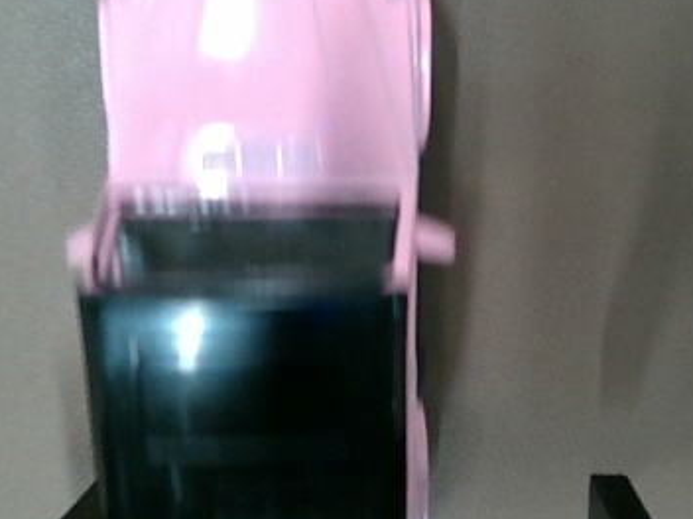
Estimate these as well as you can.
Figure out the three-component gripper-frame offset to the toy car at column 247, row 256. [centimeters] Write numbers in words. Answer: one centimetre to the left, six centimetres up, five centimetres back
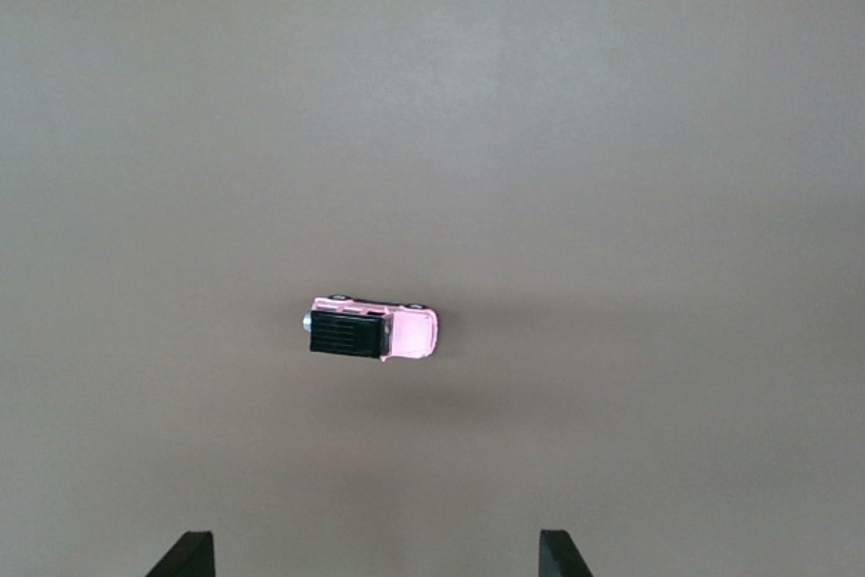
Figure out the three-component gripper-frame offset to the toy car at column 346, row 326. [centimeters] Write numbers in words. Answer: five centimetres to the left, four centimetres up, thirty-seven centimetres forward
